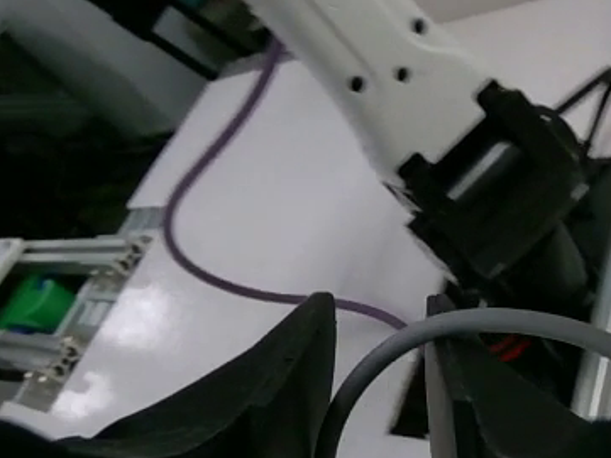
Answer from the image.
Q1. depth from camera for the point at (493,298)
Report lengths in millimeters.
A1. about 352mm

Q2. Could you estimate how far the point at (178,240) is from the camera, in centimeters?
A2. about 69.9cm

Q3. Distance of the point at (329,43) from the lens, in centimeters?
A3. about 27.1cm

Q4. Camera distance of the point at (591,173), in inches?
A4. about 16.2in

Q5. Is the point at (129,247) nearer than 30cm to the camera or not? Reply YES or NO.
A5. NO

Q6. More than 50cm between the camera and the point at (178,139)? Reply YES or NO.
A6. YES

